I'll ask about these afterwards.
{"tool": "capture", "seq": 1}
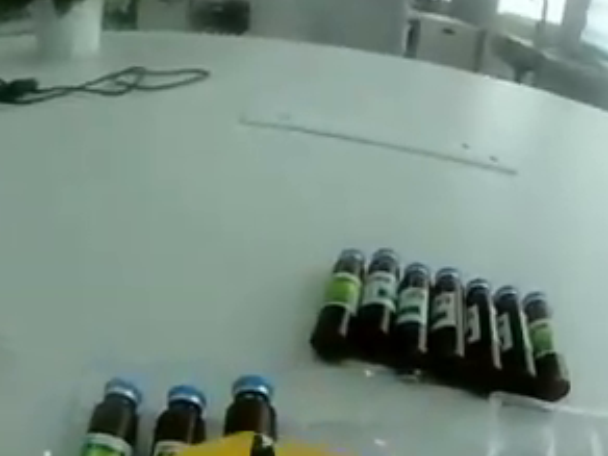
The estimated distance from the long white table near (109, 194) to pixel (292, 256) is 14.7 cm.
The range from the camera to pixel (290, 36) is 117.8 cm.
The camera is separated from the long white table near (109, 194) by 30.0 cm.
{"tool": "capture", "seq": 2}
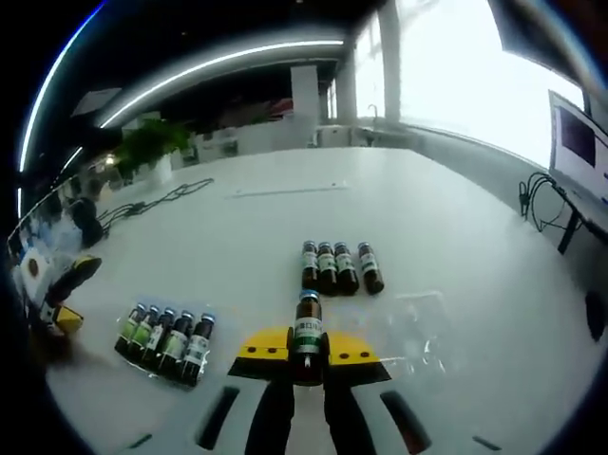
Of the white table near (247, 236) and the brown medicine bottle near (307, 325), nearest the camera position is the brown medicine bottle.
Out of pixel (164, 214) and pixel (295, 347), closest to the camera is pixel (295, 347).
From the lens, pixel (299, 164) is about 64.6 cm away.
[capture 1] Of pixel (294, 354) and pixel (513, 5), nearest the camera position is pixel (294, 354).
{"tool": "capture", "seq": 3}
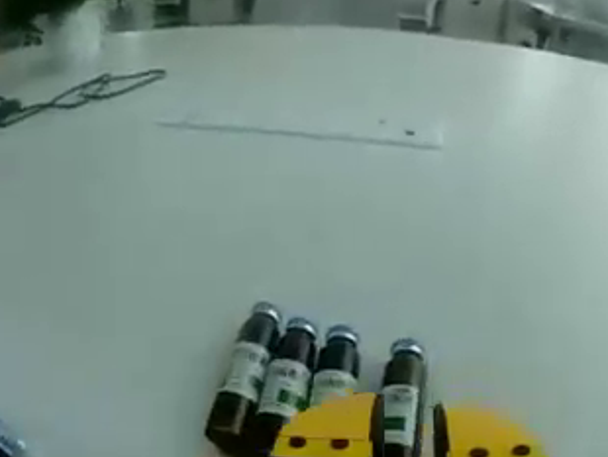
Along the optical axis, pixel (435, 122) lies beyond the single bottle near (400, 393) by 24.4 cm.
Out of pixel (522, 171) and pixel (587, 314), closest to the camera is pixel (587, 314).
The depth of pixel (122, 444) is 14.8 cm.
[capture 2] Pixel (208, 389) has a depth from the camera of 10.5 cm.
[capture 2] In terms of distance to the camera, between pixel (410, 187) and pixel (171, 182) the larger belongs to pixel (171, 182).
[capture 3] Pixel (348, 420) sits 9.4 cm from the camera.
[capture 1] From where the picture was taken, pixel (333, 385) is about 18.0 cm away.
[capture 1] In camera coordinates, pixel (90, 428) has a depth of 12.7 cm.
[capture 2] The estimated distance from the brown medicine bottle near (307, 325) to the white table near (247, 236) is 21.4 cm.
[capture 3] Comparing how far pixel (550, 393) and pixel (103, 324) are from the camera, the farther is pixel (103, 324).
